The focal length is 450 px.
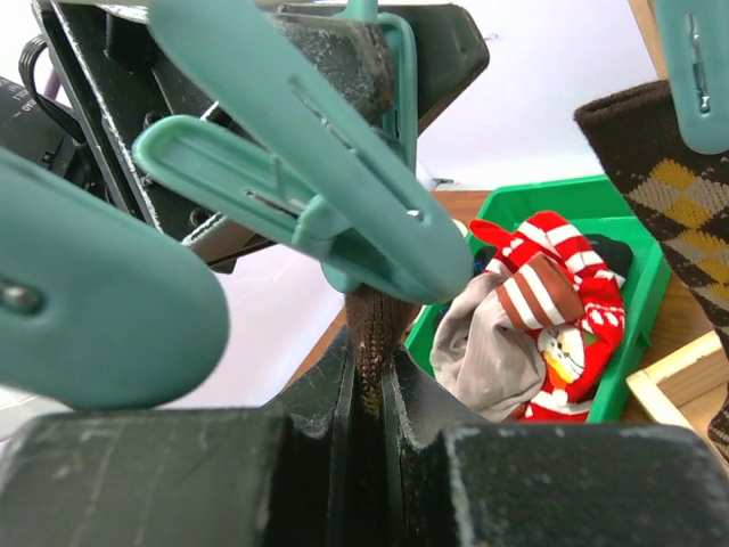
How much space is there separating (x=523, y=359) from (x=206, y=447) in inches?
16.48

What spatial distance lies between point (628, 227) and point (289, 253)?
0.509 metres

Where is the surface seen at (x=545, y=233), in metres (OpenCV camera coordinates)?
(0.167, -0.046, 0.436)

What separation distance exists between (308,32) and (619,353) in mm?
367

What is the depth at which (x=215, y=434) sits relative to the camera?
33mm

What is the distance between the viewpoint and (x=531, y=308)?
38.9 cm

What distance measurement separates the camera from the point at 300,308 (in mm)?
792

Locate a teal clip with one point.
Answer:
(342,218)

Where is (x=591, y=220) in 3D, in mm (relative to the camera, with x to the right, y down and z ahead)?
(269, -74, 550)

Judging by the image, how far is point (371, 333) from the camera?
4.08 inches

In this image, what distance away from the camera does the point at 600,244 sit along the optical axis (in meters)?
0.489

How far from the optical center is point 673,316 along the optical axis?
16.33 inches

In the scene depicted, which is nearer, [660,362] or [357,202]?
[357,202]

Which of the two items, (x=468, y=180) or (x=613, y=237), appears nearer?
(x=613, y=237)

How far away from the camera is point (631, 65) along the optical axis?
0.468 metres

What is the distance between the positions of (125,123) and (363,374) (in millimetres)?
95

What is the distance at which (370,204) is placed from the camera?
0.219 feet

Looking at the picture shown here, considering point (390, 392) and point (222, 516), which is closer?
point (222, 516)

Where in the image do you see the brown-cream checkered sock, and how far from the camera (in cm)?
(370,331), 10.4 cm
